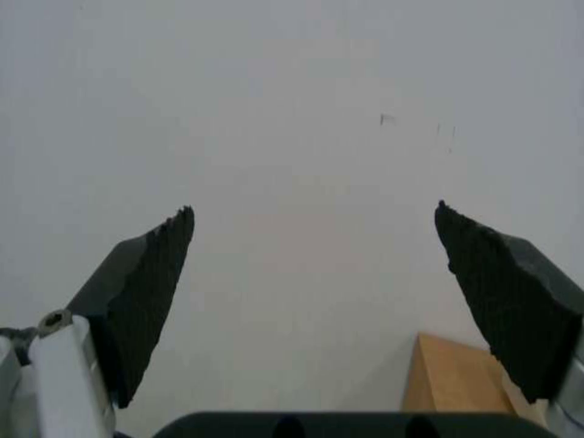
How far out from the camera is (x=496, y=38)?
15.28 inches

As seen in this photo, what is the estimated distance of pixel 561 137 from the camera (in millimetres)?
395

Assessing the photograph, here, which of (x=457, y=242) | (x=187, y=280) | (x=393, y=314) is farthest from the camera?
(x=187, y=280)

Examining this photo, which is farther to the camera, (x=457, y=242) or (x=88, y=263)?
(x=88, y=263)

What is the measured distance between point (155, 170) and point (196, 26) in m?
0.21

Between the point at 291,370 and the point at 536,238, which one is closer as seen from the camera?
the point at 536,238

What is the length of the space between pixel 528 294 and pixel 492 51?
411 millimetres

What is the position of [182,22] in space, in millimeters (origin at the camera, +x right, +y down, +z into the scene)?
(-181, -243, 488)

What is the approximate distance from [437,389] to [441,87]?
310mm

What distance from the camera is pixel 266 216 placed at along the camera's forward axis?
52.4 centimetres

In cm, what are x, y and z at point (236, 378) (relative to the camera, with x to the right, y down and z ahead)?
(-11.6, 25.0, 61.9)

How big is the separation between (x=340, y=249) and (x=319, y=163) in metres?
0.11

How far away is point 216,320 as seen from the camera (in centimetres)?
59.9

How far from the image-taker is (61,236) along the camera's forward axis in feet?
2.15

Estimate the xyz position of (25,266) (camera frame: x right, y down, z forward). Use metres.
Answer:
(-0.632, 0.085, 0.703)

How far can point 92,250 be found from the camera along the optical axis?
0.64 meters

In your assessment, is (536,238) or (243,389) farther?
(243,389)

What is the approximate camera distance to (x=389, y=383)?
53.5 centimetres

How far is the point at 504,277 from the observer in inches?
3.58

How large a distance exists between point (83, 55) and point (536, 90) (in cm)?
73.2

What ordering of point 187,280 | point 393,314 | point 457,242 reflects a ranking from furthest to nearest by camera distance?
1. point 187,280
2. point 393,314
3. point 457,242

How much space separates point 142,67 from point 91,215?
270 millimetres

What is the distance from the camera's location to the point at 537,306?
3.15 inches
